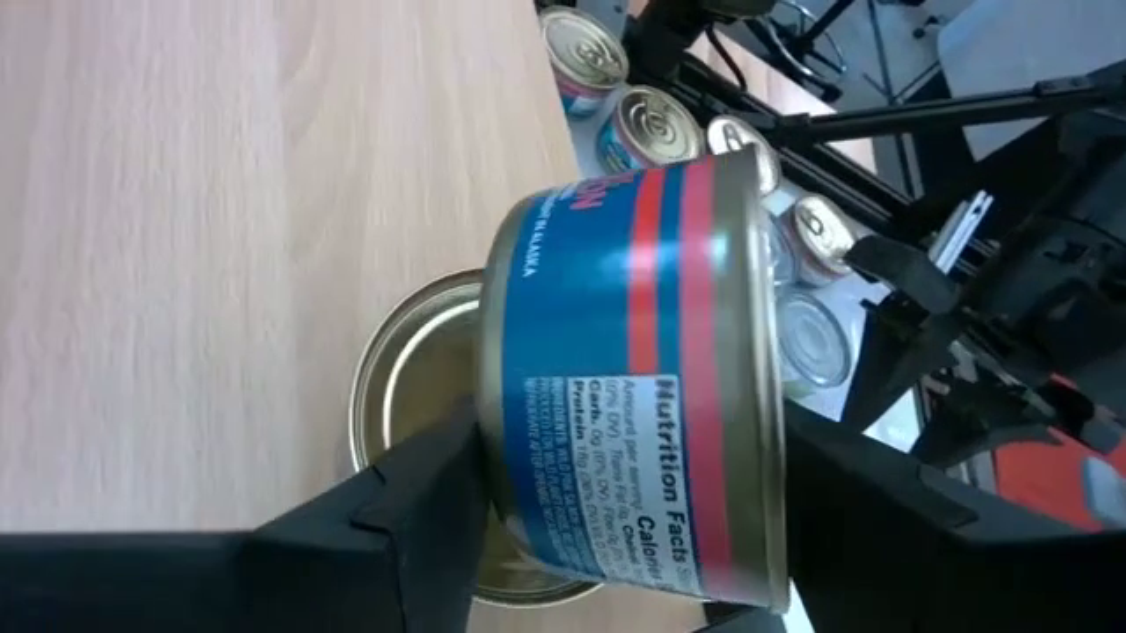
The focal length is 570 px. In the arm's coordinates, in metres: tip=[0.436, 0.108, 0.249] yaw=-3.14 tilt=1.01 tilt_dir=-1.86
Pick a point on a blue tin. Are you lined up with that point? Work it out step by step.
Blue tin: pixel (643, 371)
Spot straight below the gripper: (621, 421)
Gap right in the image ~ -0.014 m (measured in the arm's xy plane; from this camera angle, the point appears right of the landing spot)
Gap up in the image ~ -0.008 m (measured in the arm's xy plane; from this camera angle, the point appears above the landing spot)
Image right, in the arm's axes = (cos(yaw), sin(yaw)) = (cos(-3.14), sin(-3.14)) = (-1.000, -0.002)
Image up, in the arm's axes = (-sin(yaw), cos(yaw)) = (0.002, -1.000)
Move = gap right * image right + gap up * image up = -0.014 * (-1.000, -0.002) + (-0.008) * (0.002, -1.000) = (0.014, 0.008) m
New position = tip + move = (0.436, 0.108) + (0.014, 0.008) = (0.450, 0.116) m
Length of the move = sqrt(0.014**2 + 0.008**2) = 0.016 m
Lined up (within 0.02 m)? 0.016 < 0.02, so yes
